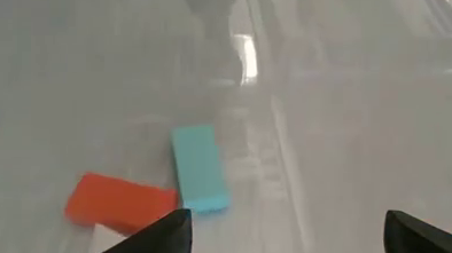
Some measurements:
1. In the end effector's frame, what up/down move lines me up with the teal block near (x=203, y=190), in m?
down 0.043
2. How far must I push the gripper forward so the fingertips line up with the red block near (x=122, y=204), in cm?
11.0
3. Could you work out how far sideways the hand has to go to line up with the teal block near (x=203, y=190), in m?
left 0.040
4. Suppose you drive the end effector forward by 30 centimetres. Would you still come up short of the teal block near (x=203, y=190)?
no
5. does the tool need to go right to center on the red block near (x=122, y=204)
no
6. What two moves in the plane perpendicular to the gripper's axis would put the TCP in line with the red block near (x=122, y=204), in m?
left 0.089 and down 0.047
